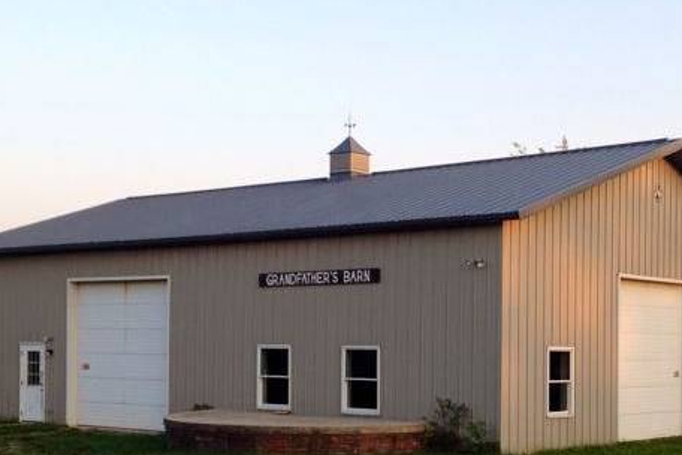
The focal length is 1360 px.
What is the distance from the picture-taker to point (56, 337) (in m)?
27.3

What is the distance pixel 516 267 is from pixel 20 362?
39.3 feet

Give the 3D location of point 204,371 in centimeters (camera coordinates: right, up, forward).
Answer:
(-247, -260, 2466)

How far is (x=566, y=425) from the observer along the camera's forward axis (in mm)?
21701

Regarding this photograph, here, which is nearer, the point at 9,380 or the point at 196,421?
the point at 196,421

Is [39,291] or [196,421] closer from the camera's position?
[196,421]

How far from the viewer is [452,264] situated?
68.9 feet

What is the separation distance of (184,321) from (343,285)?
399cm

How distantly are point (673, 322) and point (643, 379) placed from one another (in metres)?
1.59

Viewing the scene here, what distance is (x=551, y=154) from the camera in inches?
988

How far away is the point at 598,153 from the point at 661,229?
1786 mm

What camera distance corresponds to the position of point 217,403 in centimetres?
2428

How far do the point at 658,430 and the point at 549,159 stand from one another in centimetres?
526

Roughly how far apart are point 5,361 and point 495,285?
488 inches

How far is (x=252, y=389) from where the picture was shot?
23.7 meters

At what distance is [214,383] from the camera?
24.5 m

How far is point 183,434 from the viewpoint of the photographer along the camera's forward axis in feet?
69.3

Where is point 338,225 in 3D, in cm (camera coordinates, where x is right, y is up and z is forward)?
(-4, 4, 2219)

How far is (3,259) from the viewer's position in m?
28.7

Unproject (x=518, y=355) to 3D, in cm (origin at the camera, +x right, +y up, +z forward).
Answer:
(269, -194, 2063)

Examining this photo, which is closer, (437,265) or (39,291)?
(437,265)
